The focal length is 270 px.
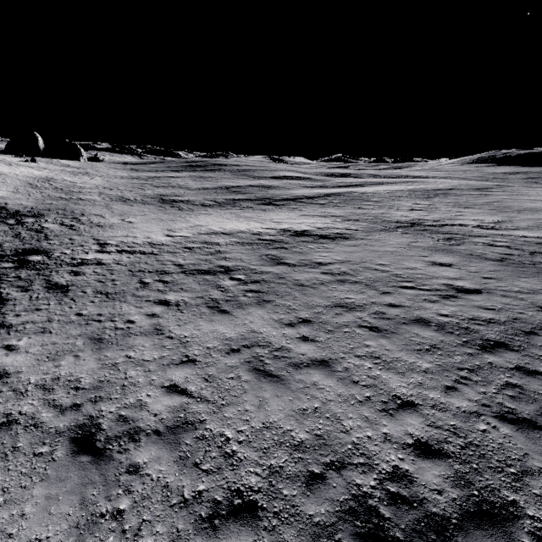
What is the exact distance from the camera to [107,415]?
6.30 meters

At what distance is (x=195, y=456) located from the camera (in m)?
5.39

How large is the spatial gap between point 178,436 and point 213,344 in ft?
10.2

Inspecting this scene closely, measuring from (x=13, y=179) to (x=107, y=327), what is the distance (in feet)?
165

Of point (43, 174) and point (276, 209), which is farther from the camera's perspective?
point (43, 174)

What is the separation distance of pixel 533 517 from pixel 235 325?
7.85 metres

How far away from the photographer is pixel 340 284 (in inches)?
495

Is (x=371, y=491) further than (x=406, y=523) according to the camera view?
Yes

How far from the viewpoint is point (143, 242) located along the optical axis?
65.6 feet

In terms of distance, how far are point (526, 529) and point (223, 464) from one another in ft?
16.4

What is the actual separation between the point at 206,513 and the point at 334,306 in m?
7.54

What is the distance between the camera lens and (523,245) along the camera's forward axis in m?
15.5

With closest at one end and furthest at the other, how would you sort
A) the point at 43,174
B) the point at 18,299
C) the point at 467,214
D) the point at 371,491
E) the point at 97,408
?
the point at 371,491
the point at 97,408
the point at 18,299
the point at 467,214
the point at 43,174

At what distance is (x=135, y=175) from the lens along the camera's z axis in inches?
2778

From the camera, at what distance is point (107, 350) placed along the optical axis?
27.9 feet

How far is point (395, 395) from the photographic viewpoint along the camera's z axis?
21.7ft

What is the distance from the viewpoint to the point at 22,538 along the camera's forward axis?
14.1ft

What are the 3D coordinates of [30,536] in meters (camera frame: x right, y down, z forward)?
(-3.84, 4.23, 4.32)

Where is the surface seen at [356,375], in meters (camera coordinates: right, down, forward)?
(2.29, 2.79, 7.23)

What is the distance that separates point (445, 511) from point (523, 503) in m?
1.35

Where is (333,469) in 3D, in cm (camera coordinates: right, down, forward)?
(117, 374, 510)

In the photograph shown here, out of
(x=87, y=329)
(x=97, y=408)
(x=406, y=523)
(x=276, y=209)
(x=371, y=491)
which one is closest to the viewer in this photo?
(x=406, y=523)

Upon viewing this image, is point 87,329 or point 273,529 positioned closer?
point 273,529
